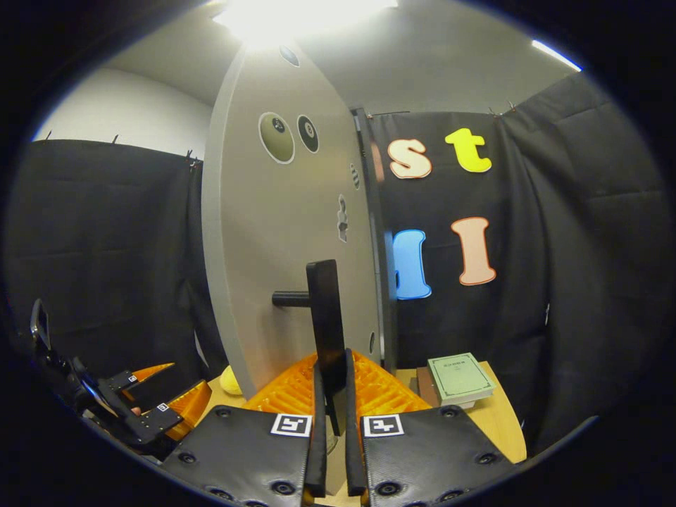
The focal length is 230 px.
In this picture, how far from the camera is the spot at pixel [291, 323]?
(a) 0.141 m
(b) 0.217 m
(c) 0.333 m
(a) 0.141 m
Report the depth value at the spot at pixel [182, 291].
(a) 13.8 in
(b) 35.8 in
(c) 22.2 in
(b) 35.8 in
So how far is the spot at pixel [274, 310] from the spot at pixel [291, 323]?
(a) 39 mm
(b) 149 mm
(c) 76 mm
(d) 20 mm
(d) 20 mm
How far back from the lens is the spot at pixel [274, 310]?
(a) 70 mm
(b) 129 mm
(b) 129 mm
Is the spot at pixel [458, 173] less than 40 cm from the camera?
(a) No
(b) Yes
(a) No
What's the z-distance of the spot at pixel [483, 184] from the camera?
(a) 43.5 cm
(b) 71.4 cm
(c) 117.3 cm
(b) 71.4 cm
